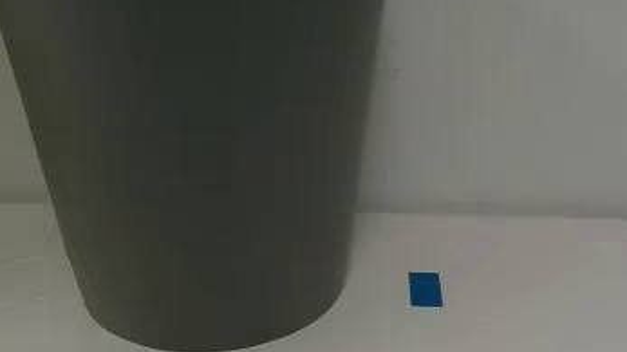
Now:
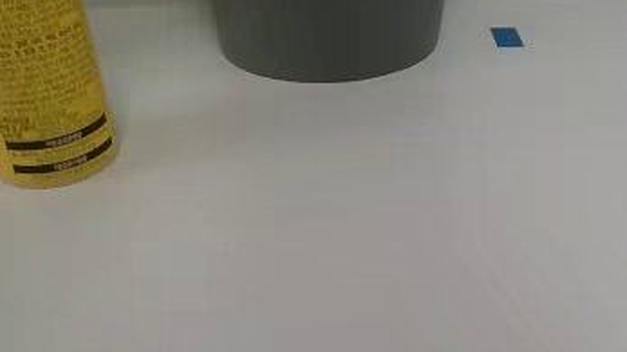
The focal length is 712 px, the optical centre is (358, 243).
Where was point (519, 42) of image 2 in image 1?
[438, 296]
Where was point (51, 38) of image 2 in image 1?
out of view
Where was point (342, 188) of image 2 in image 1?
out of view
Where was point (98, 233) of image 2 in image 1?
out of view
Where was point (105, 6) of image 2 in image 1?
out of view
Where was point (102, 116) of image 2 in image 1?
out of view
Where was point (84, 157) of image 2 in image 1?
out of view
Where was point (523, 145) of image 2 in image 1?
out of view
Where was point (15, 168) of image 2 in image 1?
out of view
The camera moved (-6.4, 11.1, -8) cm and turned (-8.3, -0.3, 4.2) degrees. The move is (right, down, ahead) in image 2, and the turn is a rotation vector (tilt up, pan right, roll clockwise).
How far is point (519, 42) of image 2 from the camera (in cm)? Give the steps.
Same point in image 1: (438, 296)
Lens distortion: small
Corrected for the turn = (438, 296) rotated by (8.3, 0.3, -4.2) degrees = (442, 187)
Disparity in y = 187 - 42 = 145 px
Pixels from centre = 187 - 243 = -56 px
Depth = (focal length * move down - pixels from centre * move ahead) / disparity = (712 * 11.1 - (-56) * (-8)) / 145 = (7903.2 - 448) / 145 = 7455.2 / 145 = 51.4 cm
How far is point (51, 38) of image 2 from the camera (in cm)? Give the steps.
Same point in image 1: out of view, so can't triangulate
Depth by eye: about 31.9 cm
